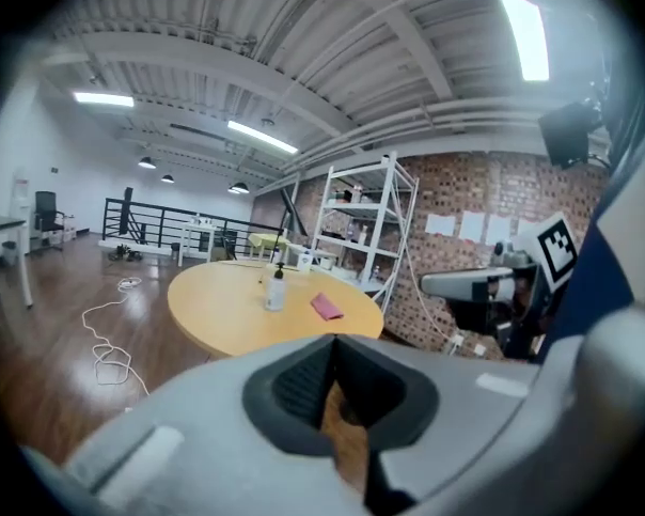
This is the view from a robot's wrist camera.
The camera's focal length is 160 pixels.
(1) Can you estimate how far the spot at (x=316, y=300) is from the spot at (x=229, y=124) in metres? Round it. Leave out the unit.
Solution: 2.7
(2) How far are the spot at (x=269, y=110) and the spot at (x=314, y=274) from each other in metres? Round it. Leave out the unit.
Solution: 2.8
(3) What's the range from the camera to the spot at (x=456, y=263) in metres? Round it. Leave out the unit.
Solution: 1.3
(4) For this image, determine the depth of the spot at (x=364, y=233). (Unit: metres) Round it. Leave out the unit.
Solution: 1.6
